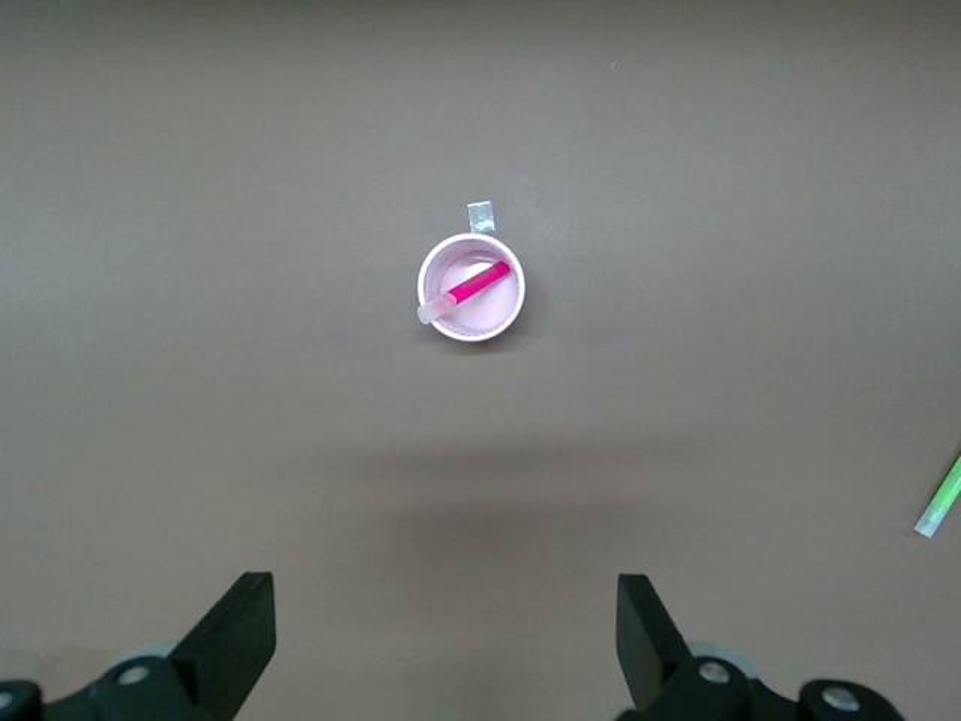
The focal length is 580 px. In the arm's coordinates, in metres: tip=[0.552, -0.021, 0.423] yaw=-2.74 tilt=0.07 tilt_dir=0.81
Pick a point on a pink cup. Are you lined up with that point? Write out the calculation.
Pink cup: at (473, 290)
Where the gripper would land: (501, 380)
Gap right in the image ≈ -0.021 m
Gap up in the image ≈ 0.088 m
Image right, in the arm's axes = (cos(yaw), sin(yaw)) = (cos(-2.74), sin(-2.74)) = (-0.920, -0.391)
Image up, in the arm's axes = (-sin(yaw), cos(yaw)) = (0.391, -0.920)
Move = gap right * image right + gap up * image up = -0.021 * (-0.920, -0.391) + 0.088 * (0.391, -0.920) = (0.054, -0.073) m
Target = tip + move = (0.552, -0.021) + (0.054, -0.073) = (0.606, -0.094) m
Distance to move = sqrt(0.054^2 + (-0.073)^2) = 0.091 m
Lined up (within 0.02 m)? 0.091 >= 0.02, so no
